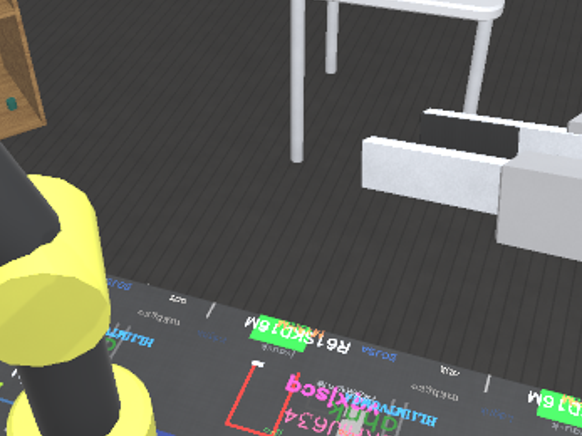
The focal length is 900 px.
1. Find the difference in distance from the camera, the surface at (x=285, y=49) versus the surface at (x=374, y=180).
[1] 2.20 metres [2] 4.54 metres [3] 1.07 metres
[1] 2.20 metres
2. Let me check the distance from the surface at (x=109, y=170) to the surface at (x=285, y=49).
[1] 1.31 metres [2] 0.66 metres
[2] 0.66 metres
3. Who's closer to the camera, the surface at (x=532, y=108) or the surface at (x=129, y=410)?
[1] the surface at (x=129, y=410) [2] the surface at (x=532, y=108)
[1] the surface at (x=129, y=410)
4. Which is nearer to the camera, would you say: the surface at (x=163, y=193) or the surface at (x=282, y=69)?
[1] the surface at (x=163, y=193) [2] the surface at (x=282, y=69)
[1] the surface at (x=163, y=193)
5. how about the surface at (x=109, y=170), is it farther than 1 metre from the camera
[1] Yes [2] No
[1] Yes
